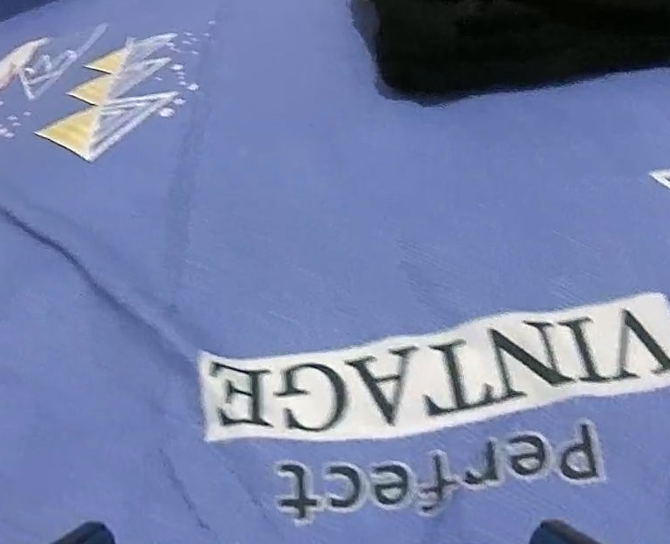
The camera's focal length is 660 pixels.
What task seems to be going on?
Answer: The gripper may be approaching a dark item lying on printed blue fabric, but the task isn't clear.
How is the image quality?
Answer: The image is evenly lit but somewhat soft and grainy.
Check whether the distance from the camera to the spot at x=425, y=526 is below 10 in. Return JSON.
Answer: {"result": true}
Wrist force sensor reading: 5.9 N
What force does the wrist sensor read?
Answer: The wrist force sensor reads 5.9 N.
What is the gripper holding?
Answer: Nothing visible
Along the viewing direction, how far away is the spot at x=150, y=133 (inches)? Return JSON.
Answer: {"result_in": 13}
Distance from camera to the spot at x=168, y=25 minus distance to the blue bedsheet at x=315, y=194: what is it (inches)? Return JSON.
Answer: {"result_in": 6}
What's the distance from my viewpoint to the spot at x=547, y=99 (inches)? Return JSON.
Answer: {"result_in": 11}
